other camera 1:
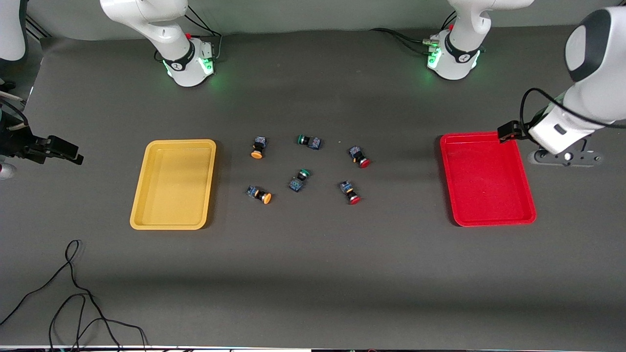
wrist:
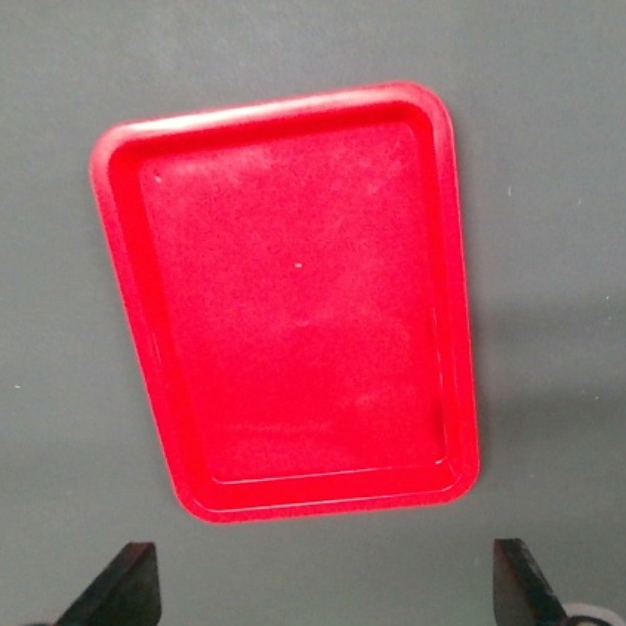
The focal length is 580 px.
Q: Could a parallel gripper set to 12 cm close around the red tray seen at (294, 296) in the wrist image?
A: nope
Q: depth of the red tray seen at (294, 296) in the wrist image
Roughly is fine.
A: around 47 cm
